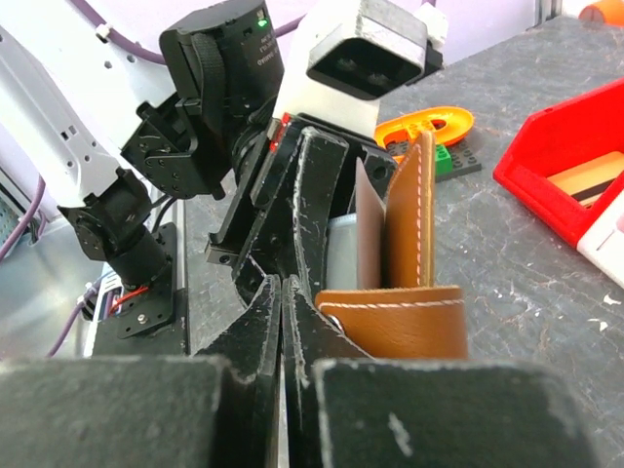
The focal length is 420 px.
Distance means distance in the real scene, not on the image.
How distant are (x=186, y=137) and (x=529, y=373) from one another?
0.974 feet

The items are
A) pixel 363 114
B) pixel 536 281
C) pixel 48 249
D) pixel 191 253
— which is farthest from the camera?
pixel 48 249

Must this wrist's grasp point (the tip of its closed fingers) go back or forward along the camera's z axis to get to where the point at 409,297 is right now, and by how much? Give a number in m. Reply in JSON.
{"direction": "back", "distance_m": 0.038}

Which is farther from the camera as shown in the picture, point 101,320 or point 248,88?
point 101,320

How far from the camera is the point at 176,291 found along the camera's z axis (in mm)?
499

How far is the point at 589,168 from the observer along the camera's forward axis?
17.26 inches

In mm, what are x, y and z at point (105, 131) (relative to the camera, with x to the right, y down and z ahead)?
(-157, -78, 310)

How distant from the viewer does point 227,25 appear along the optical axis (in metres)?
0.231

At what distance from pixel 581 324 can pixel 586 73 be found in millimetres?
410

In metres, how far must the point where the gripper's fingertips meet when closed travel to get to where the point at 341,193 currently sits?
0.075

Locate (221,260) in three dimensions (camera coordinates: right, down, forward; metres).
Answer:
(-0.052, 0.015, 0.237)

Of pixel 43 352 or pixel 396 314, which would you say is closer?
pixel 396 314

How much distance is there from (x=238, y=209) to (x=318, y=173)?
2.10 inches

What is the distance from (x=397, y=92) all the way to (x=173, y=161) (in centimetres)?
51.4

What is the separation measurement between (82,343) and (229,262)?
35.6 centimetres

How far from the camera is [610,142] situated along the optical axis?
0.437 metres

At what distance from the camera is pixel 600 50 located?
2.007ft

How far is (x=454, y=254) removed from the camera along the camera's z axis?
41.4 cm

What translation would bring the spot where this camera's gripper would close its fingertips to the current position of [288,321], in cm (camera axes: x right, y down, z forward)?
(0.5, 0.4, -4.9)

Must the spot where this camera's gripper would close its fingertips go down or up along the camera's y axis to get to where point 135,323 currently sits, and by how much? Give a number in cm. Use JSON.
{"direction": "down", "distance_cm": 8.5}

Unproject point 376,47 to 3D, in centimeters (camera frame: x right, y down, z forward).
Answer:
(2.7, -7.8, 17.7)

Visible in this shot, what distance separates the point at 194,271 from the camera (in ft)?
1.712

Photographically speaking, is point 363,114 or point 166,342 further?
point 166,342

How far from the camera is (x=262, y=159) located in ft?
0.700

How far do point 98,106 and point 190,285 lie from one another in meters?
0.258

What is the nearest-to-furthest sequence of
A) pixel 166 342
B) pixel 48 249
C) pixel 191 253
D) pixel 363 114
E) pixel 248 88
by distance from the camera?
pixel 363 114
pixel 248 88
pixel 166 342
pixel 191 253
pixel 48 249

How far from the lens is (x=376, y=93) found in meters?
0.211
